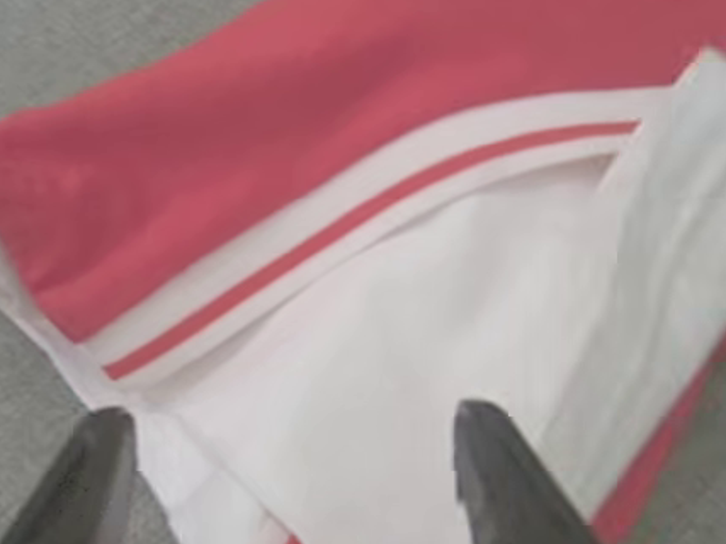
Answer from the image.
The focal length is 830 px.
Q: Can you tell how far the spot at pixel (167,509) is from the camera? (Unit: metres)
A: ~0.149 m.
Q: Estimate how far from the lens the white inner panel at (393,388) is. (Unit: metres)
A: ~0.156 m.
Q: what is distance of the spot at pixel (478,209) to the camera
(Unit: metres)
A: ~0.171 m.
